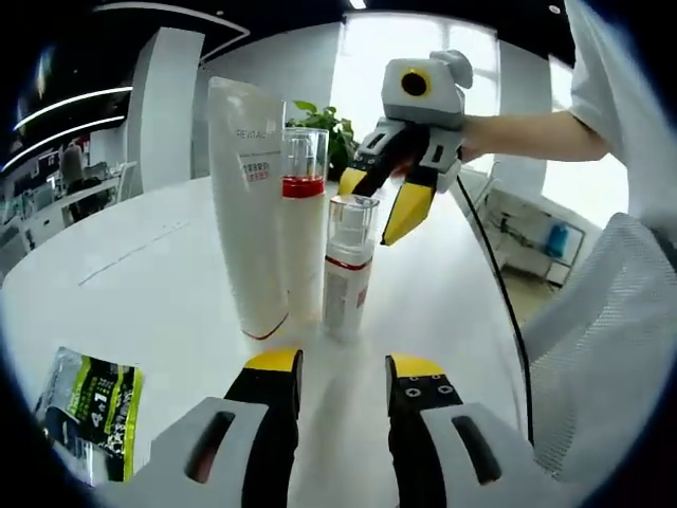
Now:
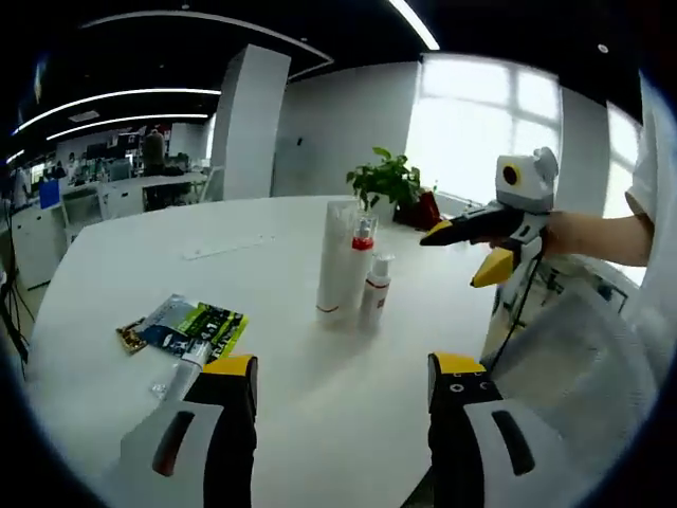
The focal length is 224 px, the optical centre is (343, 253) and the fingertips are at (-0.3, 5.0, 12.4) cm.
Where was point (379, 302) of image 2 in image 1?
[359, 295]
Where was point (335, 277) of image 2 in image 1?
[261, 271]
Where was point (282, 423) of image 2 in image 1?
out of view
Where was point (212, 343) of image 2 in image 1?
[103, 438]
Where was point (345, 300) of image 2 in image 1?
[293, 301]
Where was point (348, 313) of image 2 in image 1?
[303, 324]
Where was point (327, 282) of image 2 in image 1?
[247, 282]
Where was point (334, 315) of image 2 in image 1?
[280, 338]
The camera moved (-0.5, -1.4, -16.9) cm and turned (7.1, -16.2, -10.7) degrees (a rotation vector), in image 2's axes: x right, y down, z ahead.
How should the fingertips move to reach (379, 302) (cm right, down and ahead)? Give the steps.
Same point in image 1: (359, 295)
Lens distortion: small
Corrected for the turn = (359, 295) rotated by (-7.1, 16.2, 10.7) degrees = (415, 337)
Shift in x = 415 - 379 = 36 px
Pixels from centre = 415 - 343 = 72 px
Depth = (focal length · move right - pixels from centre · move ahead) / shift = (224 · (-0.5) - 72 · (-16.9)) / 36 = (-112 - (-1216.8)) / 36 = 1104.8 / 36 = 30.7 cm
Right of the camera ≈ 5.1 cm
Down from the camera ≈ 6.9 cm
From the fingertips = (right, down, depth) - fingertips = (5.1, 6.9, 30.7) - (-0.3, 5.0, 12.4) = (5.4, 1.9, 18.3) cm
Between the fingers? no
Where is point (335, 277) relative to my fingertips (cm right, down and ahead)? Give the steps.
Same point in image 1: (261, 271)
Lens distortion: too large to triangulate
Depth by eye ≈ 30.0 cm
Right of the camera = (x - centre x) · depth / focal length = (335 - 343) · 30.0 / 224 = -1.1 cm
Down from the camera = (y - centre y) · depth / focal length = (277 - 253) · 30.0 / 224 = 3.2 cm
From the fingertips = (right, down, depth) - fingertips = (-1.1, 3.2, 30.0) - (-0.3, 5.0, 12.4) = (-0.8, -1.8, 17.6) cm
Between the fingers? no
